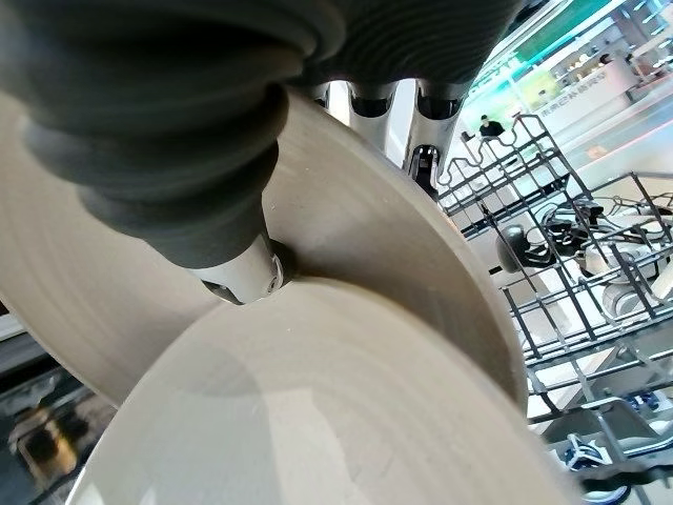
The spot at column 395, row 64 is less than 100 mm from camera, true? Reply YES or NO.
YES
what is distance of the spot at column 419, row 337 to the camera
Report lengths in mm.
115
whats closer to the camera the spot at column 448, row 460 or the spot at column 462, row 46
spot at column 462, row 46
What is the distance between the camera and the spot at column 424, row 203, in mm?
88
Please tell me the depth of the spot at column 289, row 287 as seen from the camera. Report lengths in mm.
141
